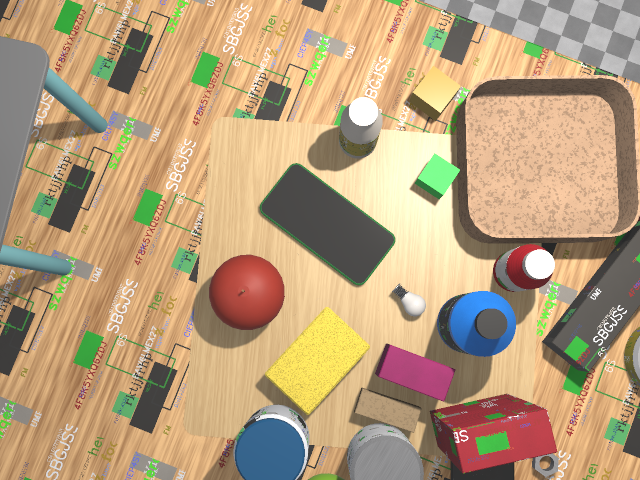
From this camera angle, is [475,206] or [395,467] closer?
[395,467]

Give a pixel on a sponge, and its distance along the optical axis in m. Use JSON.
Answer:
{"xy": [317, 360], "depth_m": 0.911}

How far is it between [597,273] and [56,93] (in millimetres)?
617

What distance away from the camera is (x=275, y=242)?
0.957 metres

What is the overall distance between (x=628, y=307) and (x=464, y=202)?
0.700ft

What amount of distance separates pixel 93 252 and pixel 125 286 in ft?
0.180

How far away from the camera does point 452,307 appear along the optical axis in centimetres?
86.2

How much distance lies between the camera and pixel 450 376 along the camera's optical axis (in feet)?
2.898

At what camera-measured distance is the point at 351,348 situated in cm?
91.2

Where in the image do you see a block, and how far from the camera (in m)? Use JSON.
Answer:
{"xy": [434, 93], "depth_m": 0.934}

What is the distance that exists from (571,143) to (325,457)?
1.514 feet

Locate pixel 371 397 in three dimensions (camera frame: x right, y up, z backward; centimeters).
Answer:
(5.7, -17.5, -91.6)

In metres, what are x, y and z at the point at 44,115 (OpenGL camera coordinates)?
(-0.325, 0.147, -0.973)

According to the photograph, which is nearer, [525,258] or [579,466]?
[525,258]

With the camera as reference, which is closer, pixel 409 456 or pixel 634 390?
pixel 409 456

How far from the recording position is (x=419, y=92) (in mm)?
934

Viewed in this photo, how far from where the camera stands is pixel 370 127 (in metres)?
0.856

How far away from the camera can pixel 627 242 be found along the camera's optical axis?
36.25 inches

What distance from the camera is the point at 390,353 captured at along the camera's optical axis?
2.907ft
